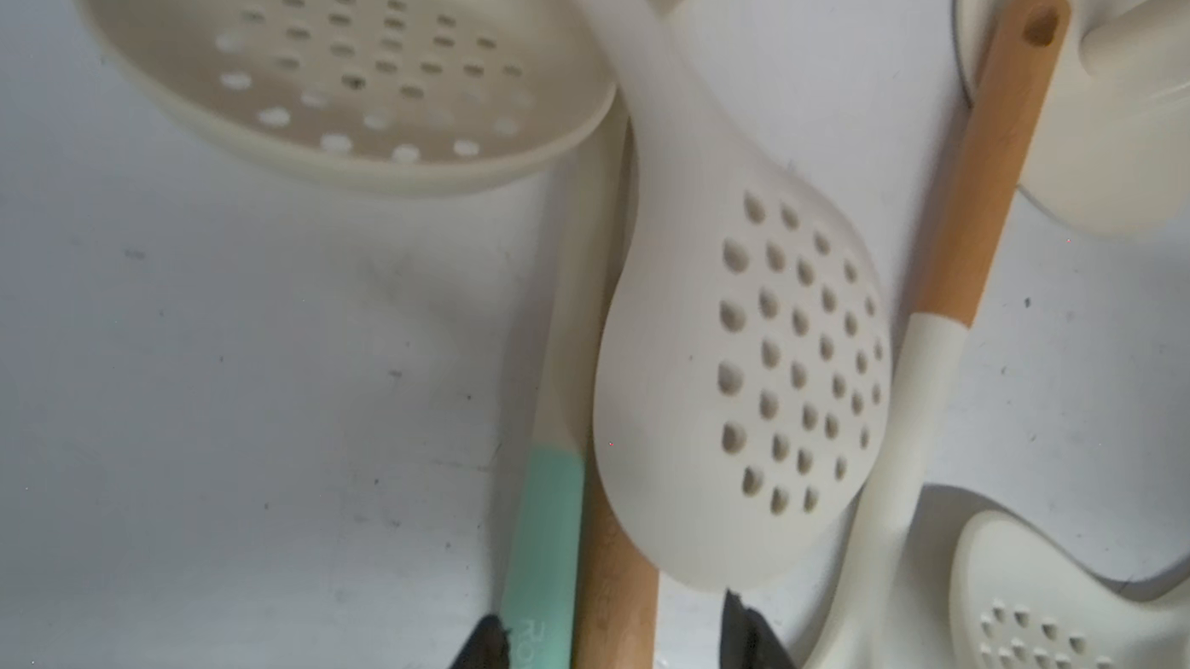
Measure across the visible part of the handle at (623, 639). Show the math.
Physical size ≈ 2.0 cm
Edge pixels: (574, 635), (653, 642)
Apparent size = √((653 − 574)² + (642 − 635)²) = 79 px
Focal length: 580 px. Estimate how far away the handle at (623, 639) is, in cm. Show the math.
Distance from the camera = focal length × physical size ÷ apparent size = 580 × 2.0 ÷ 79 = 14.7 cm
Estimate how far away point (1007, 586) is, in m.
0.192
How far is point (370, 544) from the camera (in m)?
0.145
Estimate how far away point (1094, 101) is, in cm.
23.2
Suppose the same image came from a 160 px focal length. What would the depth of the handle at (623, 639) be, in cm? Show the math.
Distance from the camera = focal length × physical size ÷ apparent size = 160 × 2.0 ÷ 79 = 4.1 cm
